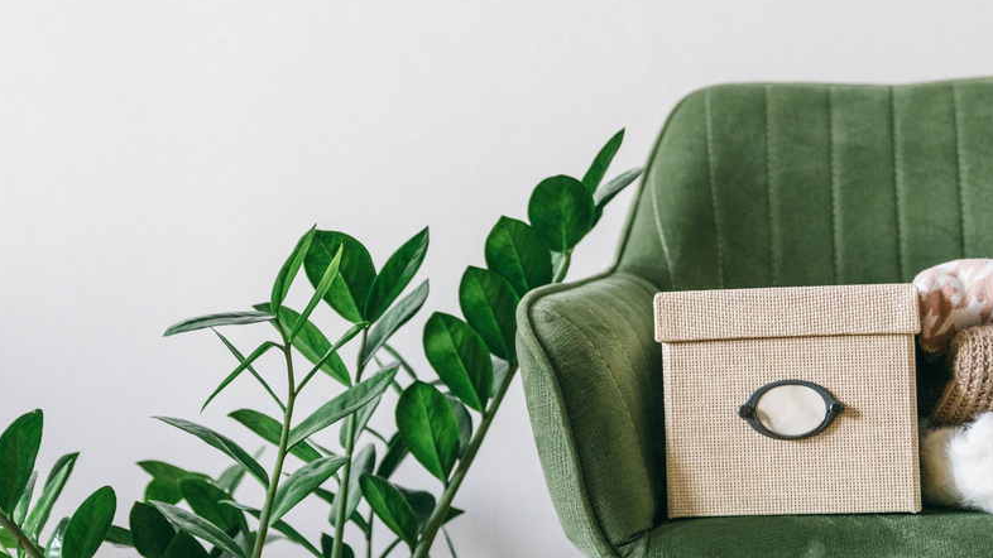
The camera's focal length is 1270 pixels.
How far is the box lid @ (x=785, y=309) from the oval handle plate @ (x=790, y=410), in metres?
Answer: 0.074 metres
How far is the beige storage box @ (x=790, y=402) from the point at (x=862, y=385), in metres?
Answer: 0.055 metres
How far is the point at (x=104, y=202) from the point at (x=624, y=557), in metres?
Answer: 0.806 metres
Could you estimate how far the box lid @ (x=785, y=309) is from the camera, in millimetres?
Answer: 935 millimetres
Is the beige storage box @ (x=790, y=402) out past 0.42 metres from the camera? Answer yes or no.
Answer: Yes
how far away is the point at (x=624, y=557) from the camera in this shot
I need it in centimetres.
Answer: 84.6 centimetres
